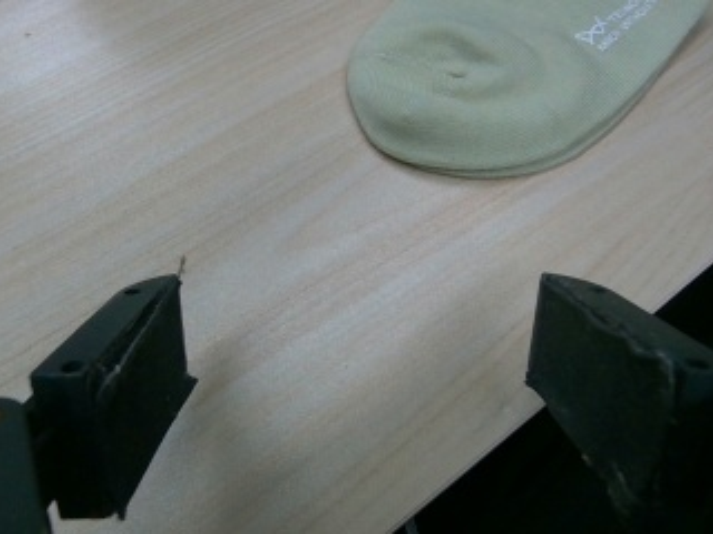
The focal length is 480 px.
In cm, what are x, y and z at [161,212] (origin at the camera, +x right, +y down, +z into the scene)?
(-5.2, -1.5, 12.4)

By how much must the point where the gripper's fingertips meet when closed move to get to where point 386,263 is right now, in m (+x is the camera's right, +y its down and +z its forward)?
(0.005, -0.007, 0.006)

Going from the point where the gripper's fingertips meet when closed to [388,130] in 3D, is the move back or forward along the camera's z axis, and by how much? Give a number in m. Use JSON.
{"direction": "forward", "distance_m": 0.023}

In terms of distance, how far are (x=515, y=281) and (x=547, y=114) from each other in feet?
0.177

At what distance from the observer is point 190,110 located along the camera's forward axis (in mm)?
140

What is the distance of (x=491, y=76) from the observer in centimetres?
14.6

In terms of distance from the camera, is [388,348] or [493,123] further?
[493,123]

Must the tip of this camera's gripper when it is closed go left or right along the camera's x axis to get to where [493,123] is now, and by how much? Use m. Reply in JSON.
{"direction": "right", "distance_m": 0.036}

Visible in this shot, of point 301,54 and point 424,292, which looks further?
point 301,54

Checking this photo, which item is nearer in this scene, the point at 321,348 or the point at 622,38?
the point at 321,348

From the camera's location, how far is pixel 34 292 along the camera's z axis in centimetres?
11.3

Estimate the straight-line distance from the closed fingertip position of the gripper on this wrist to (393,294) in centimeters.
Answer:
0.7

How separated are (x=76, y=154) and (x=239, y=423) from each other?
9.0 cm

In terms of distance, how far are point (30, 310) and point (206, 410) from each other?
5.2cm

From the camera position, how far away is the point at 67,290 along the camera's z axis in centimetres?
11.3

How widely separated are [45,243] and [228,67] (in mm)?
75

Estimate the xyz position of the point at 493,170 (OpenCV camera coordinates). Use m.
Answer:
(0.036, -0.026, 0.132)

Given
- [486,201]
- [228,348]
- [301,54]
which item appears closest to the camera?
[228,348]

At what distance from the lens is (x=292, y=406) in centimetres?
10.4

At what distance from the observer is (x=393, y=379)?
107 mm

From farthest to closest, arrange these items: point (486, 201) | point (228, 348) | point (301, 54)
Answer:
point (301, 54) > point (486, 201) > point (228, 348)

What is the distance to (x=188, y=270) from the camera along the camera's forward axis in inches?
4.61

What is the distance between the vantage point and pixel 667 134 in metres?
0.140

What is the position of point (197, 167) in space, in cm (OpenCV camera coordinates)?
(-4.4, -2.8, 13.1)

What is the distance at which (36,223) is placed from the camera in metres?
0.121

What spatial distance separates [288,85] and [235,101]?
0.66 inches
